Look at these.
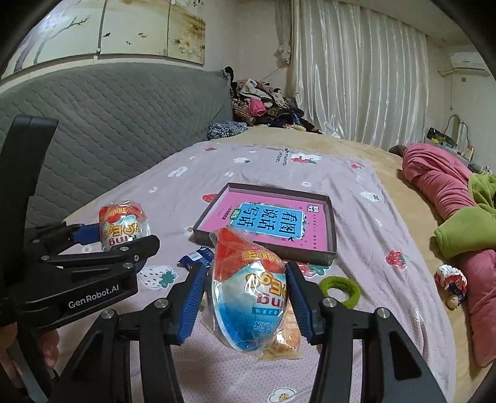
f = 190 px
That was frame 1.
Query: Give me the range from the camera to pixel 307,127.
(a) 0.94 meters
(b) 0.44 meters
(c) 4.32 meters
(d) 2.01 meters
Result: d
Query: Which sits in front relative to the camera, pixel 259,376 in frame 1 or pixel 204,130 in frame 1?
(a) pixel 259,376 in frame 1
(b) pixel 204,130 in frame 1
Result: a
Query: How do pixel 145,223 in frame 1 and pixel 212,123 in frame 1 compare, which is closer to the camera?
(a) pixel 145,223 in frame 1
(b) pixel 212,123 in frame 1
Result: a
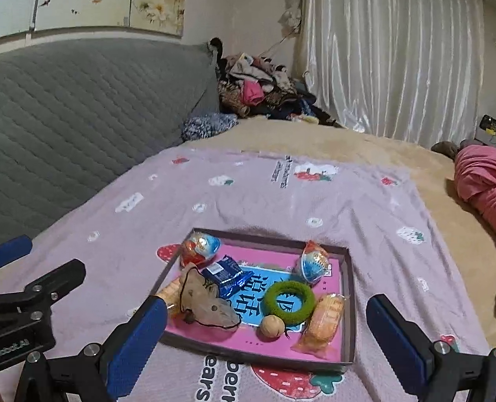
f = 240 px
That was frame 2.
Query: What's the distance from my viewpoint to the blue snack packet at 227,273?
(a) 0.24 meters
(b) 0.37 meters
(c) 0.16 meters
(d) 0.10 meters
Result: b
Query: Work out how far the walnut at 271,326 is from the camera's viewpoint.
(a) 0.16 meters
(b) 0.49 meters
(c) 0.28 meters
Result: c
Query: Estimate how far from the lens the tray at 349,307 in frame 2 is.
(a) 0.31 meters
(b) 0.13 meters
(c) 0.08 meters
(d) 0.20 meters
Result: a
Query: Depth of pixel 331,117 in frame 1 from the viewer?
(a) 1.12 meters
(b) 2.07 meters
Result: b
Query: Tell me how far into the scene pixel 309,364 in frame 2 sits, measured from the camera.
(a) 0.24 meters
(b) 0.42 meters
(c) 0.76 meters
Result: a
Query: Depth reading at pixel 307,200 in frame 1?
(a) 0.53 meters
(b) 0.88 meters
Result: a
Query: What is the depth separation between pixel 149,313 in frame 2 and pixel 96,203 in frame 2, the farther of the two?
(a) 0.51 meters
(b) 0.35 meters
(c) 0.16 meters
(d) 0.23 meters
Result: a
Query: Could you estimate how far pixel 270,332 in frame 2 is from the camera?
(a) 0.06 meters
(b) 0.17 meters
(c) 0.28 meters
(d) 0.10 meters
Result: c
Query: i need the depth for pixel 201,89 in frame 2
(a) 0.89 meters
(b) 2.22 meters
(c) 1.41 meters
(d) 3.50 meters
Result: c
